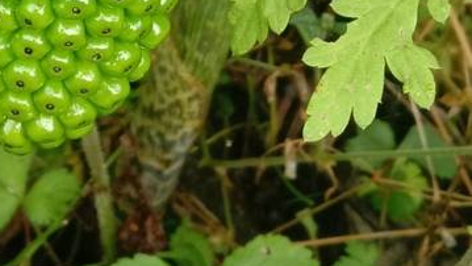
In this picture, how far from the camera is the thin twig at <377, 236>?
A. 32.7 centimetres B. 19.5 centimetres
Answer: A
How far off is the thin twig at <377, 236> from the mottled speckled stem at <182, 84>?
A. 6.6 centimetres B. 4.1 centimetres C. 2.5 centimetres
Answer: A
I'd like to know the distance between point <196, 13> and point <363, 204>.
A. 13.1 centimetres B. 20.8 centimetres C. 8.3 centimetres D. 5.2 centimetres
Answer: C
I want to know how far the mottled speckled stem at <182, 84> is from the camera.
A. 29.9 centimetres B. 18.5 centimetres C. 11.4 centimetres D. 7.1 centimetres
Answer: A
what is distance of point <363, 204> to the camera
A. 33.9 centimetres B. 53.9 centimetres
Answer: A
